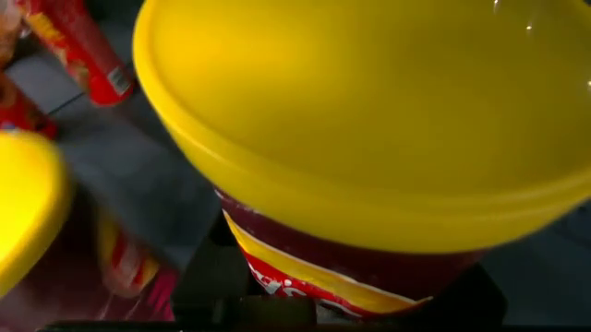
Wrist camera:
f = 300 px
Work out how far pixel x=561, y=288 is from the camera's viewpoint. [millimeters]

228 millimeters

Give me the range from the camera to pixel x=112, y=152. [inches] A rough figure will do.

14 inches

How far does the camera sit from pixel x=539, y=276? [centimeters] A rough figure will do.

23 centimeters

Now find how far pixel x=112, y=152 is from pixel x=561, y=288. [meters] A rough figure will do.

0.46 meters

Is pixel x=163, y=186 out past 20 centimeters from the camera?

Yes

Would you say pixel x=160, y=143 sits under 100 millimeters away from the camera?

No

